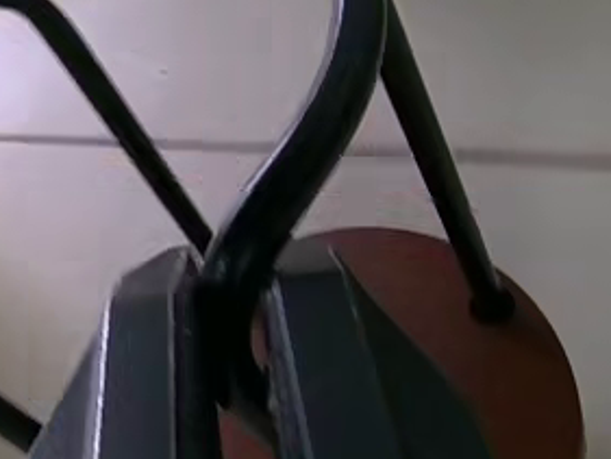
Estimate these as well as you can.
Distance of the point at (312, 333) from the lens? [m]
0.077m.
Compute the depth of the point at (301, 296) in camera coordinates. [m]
0.082m.
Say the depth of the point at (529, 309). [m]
0.188m.
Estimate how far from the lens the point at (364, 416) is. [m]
0.070m.
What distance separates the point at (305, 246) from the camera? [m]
0.090m.
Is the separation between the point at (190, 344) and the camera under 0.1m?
Yes.
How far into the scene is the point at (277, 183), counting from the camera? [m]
0.084m.
